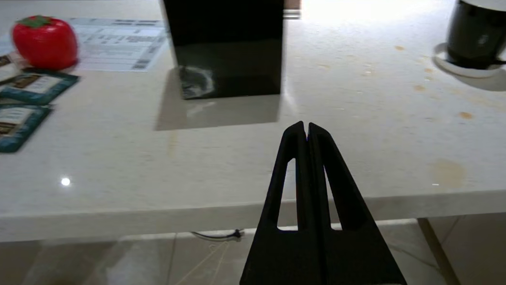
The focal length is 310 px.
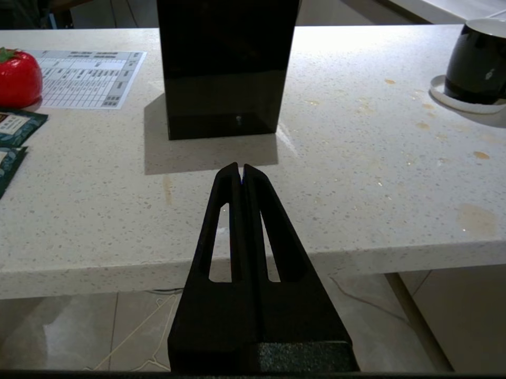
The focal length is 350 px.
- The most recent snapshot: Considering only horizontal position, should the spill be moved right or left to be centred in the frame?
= left
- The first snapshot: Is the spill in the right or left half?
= right
